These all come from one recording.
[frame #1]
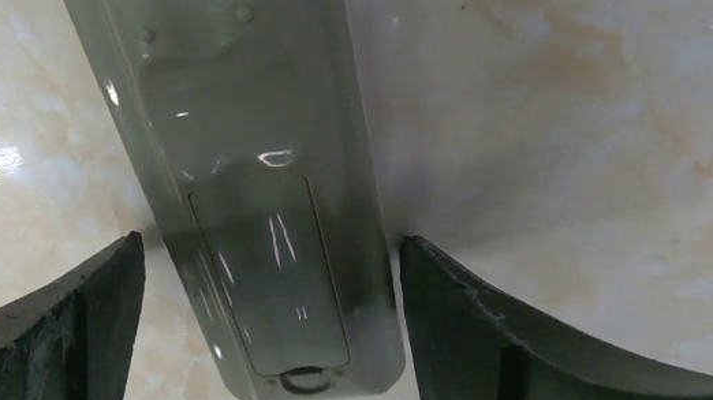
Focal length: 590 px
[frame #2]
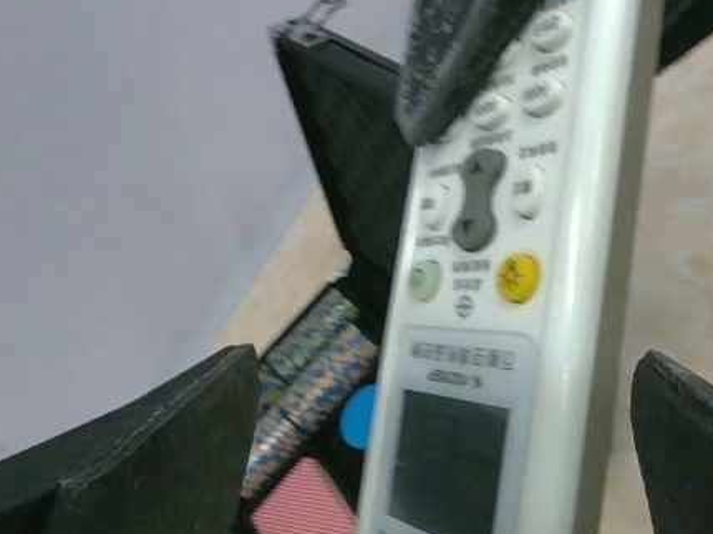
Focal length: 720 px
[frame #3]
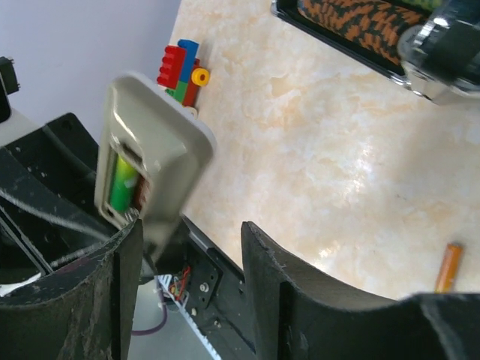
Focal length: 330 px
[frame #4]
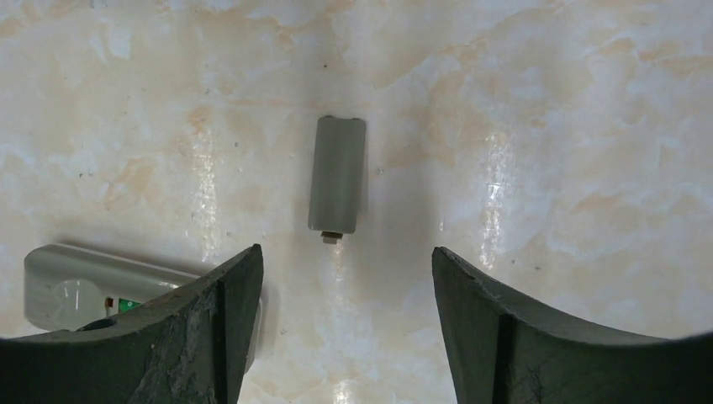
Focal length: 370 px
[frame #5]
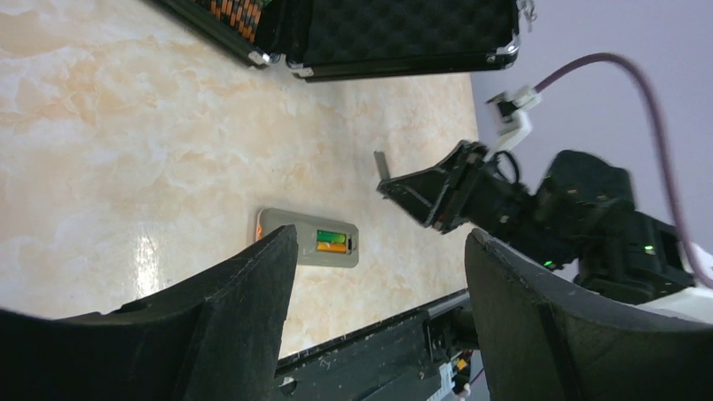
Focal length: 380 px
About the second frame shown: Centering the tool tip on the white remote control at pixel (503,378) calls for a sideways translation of 0.01 meters right.
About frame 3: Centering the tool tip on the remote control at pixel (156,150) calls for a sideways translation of 0.01 meters left.
